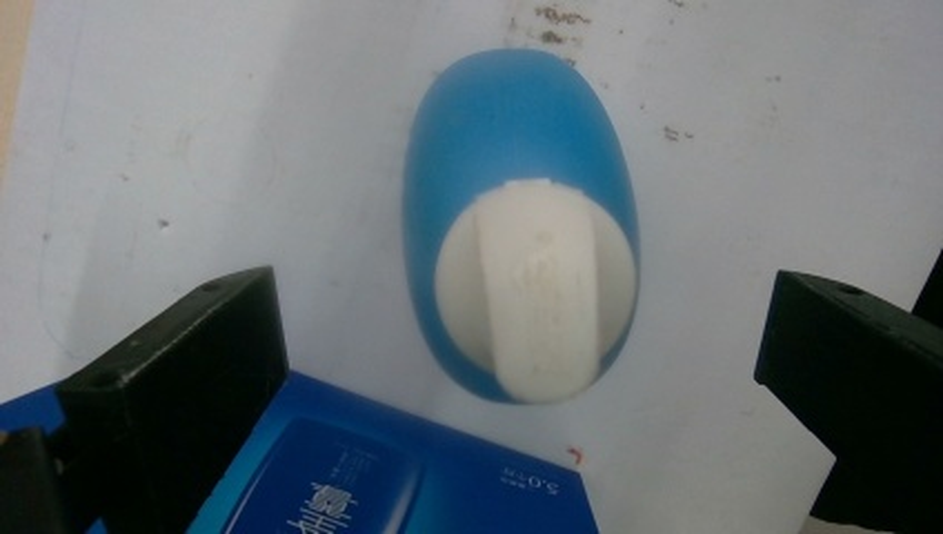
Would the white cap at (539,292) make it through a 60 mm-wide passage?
Yes
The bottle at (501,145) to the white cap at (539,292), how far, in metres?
0.035
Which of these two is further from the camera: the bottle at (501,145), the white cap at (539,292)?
bottle
